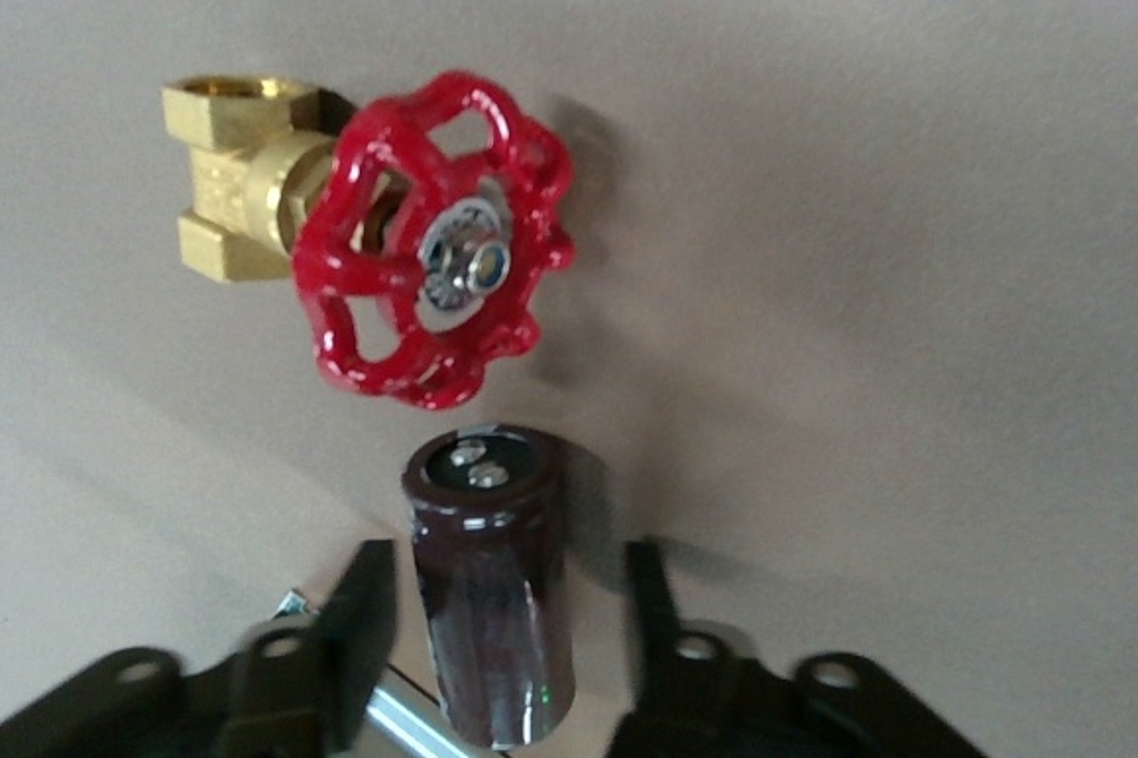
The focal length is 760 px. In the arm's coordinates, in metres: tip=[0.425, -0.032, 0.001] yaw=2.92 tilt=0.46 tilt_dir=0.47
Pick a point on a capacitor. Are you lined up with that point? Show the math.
Capacitor: at (490, 578)
Spot straight below the gripper: (506, 608)
Gap right in the image ~ 0.006 m, ignoring height (the point only appears left of the landing spot because of the viewpoint)
Gap up in the image ~ 0.025 m
Image right, in the arm's axes = (cos(yaw), sin(yaw)) = (cos(2.92), sin(2.92)) = (-0.976, 0.220)
Image up, in the arm's axes = (-sin(yaw), cos(yaw)) = (-0.220, -0.976)
Move = gap right * image right + gap up * image up = 0.006 * (-0.976, 0.220) + 0.025 * (-0.220, -0.976) = (-0.011, -0.023) m
Goal = tip + move = (0.425, -0.032) + (-0.011, -0.023) = (0.414, -0.055) m
Length of the move = sqrt((-0.011)**2 + (-0.023)**2) = 0.025 m
Lined up (within 0.02 m)? 0.025 >= 0.02, so no
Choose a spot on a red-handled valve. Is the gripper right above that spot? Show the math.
Red-handled valve: at (431, 262)
Spot straight below the gripper: (506, 608)
Gap right in the image ~ 0.005 m, ignoring height (the point only appears left of the landing spot because of the viewpoint)
Gap up in the image ~ 0.087 m
Image right, in the arm's axes = (cos(yaw), sin(yaw)) = (cos(2.92), sin(2.92)) = (-0.976, 0.220)
Image up, in the arm's axes = (-sin(yaw), cos(yaw)) = (-0.220, -0.976)
Move = gap right * image right + gap up * image up = 0.005 * (-0.976, 0.220) + 0.087 * (-0.220, -0.976) = (-0.024, -0.084) m
Goal = tip + move = (0.425, -0.032) + (-0.024, -0.084) = (0.401, -0.116) m
Length of the move = sqrt((-0.024)**2 + (-0.084)**2) = 0.087 m
Lined up (within 0.02 m)? 0.087 >= 0.02, so no
